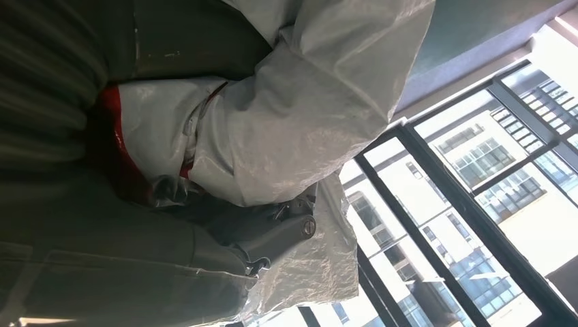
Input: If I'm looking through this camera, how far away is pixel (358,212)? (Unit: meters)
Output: 3.16 m
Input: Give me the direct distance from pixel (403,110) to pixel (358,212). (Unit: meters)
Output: 1.20 m
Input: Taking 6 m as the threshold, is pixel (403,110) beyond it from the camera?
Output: no
